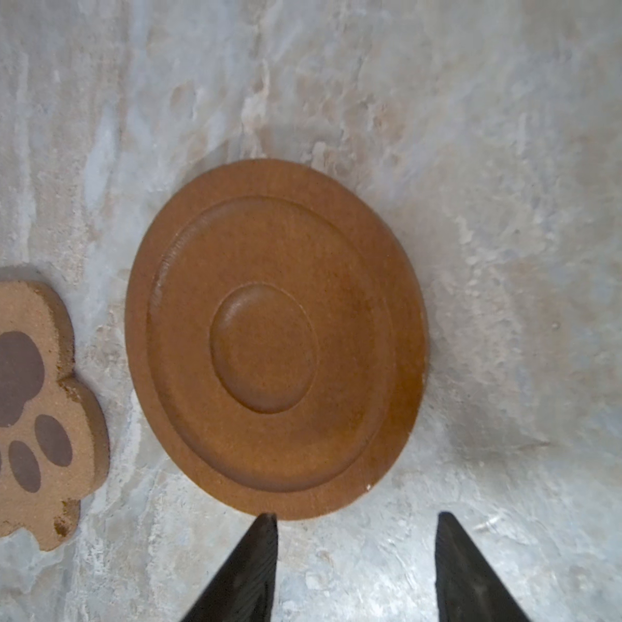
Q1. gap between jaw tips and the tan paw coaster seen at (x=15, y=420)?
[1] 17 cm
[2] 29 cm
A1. [1]

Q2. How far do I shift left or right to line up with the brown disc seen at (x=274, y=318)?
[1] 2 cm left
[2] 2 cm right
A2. [1]

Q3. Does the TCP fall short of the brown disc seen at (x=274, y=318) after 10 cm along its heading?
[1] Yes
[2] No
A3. [2]

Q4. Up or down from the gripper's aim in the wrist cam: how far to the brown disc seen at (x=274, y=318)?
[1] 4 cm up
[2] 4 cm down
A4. [1]

